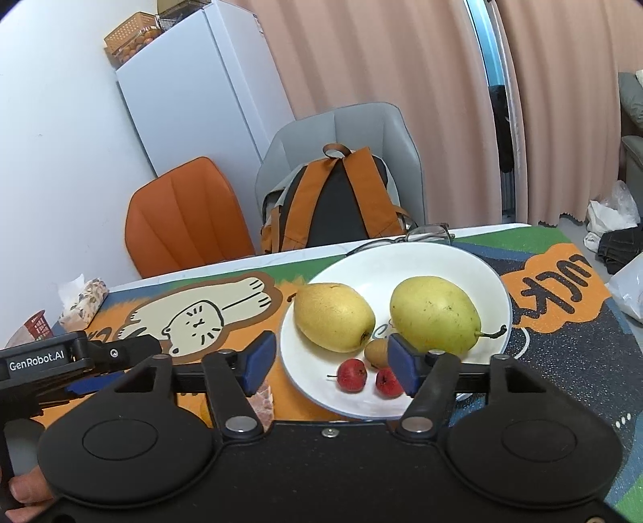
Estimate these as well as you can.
Input: Camera distance of the point at (382, 112)? Give it in cm. Leave out the unit.
Output: 67.1
Input: Need to know if the point at (523, 259) is further from the camera than the point at (436, 300).
Output: yes
Input: the depth at the point at (534, 165)? Give it in cm. Leave out the unit.
Output: 121.5
Input: For this image, determine the depth of the point at (518, 109). Give it in cm. Leave out the unit.
Output: 106.6
Input: What distance separates the point at (197, 368) from the camera? Give it in cm. Leave out the unit.
Output: 8.5
Input: So how far away from us is the point at (451, 49) in this picture? Give it in cm. Leave out the unit.
Output: 100.9
